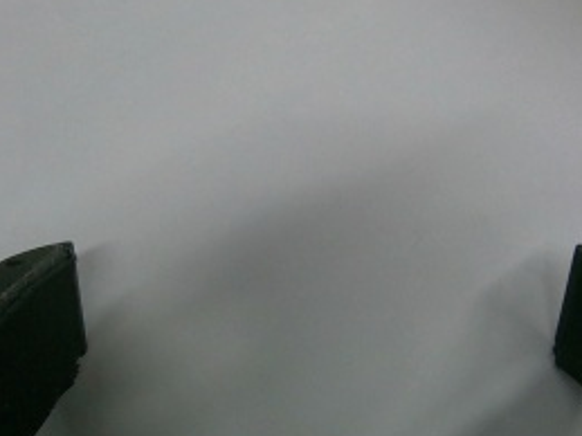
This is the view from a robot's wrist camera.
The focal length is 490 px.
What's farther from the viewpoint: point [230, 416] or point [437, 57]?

point [437, 57]

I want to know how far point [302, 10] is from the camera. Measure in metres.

0.147

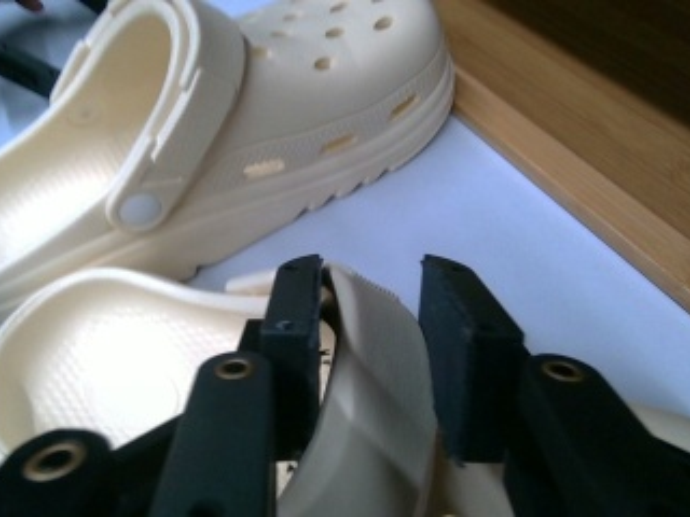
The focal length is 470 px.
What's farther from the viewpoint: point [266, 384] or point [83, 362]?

point [83, 362]

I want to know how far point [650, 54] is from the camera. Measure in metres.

0.256

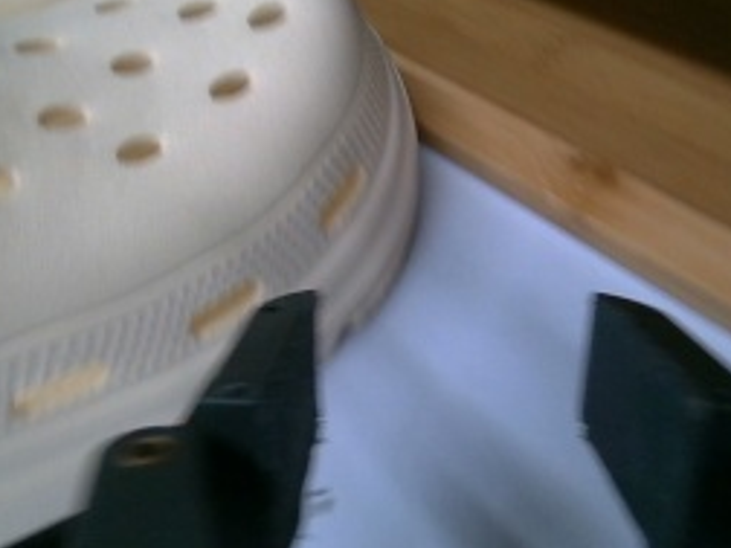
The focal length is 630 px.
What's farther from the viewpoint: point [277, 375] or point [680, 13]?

point [680, 13]

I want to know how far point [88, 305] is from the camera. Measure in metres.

0.121

